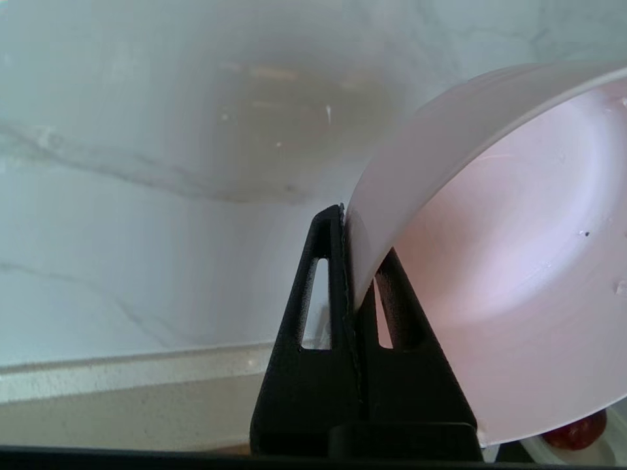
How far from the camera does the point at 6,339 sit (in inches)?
16.87

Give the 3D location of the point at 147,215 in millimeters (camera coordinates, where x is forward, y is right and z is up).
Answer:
(410, -162, 19)

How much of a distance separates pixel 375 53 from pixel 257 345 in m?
0.37

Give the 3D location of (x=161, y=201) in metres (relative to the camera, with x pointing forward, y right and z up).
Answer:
(0.407, -0.147, 0.032)

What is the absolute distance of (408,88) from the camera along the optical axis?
432mm

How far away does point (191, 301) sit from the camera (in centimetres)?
48.2

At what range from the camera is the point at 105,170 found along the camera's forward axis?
37.4cm

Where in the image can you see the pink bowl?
(535, 248)

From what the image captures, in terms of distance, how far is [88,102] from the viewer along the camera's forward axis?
13.38 inches

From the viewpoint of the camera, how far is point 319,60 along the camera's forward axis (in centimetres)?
38.7

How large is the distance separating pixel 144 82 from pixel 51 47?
68 millimetres

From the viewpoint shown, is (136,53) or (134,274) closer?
(136,53)

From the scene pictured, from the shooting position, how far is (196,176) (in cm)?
40.7

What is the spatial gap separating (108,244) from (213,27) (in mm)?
226

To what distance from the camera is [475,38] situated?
429 millimetres

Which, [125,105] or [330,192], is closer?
[125,105]

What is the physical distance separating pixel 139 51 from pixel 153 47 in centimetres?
1.1

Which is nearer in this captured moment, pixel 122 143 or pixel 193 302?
pixel 122 143
